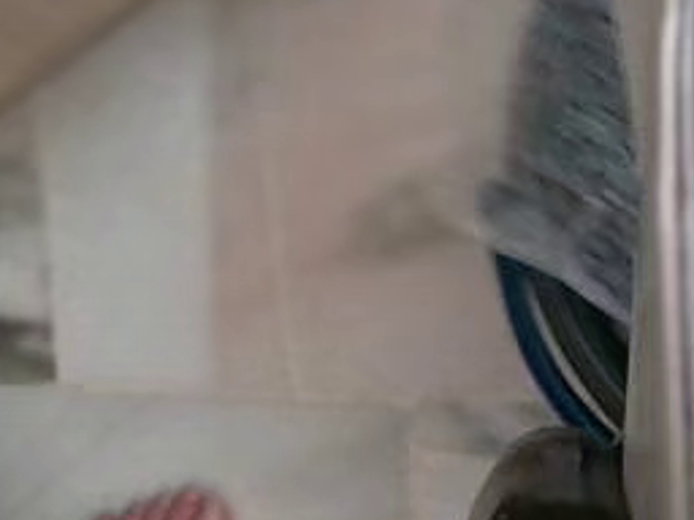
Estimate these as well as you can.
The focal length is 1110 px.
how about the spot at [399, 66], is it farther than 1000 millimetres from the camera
Nope
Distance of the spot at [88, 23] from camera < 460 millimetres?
Nope
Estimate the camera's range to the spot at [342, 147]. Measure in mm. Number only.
724
